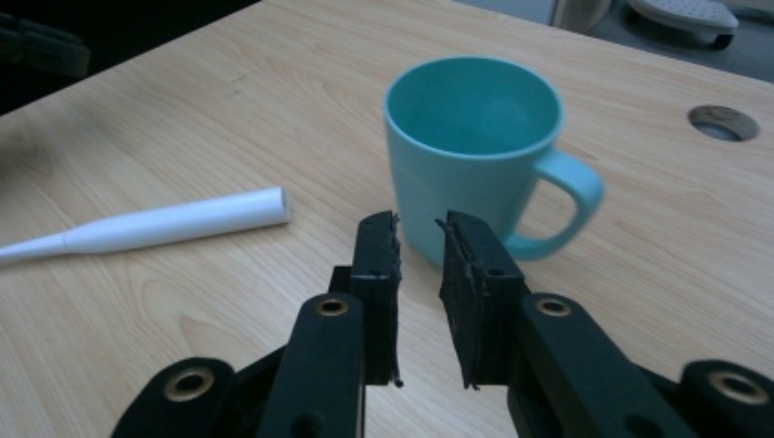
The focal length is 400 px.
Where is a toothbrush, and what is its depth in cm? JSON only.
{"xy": [172, 223], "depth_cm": 26.5}
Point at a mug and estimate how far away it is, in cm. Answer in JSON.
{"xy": [470, 145], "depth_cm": 25.2}
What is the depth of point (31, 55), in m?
0.30
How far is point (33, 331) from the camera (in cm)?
24.0
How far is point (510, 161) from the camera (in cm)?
17.0
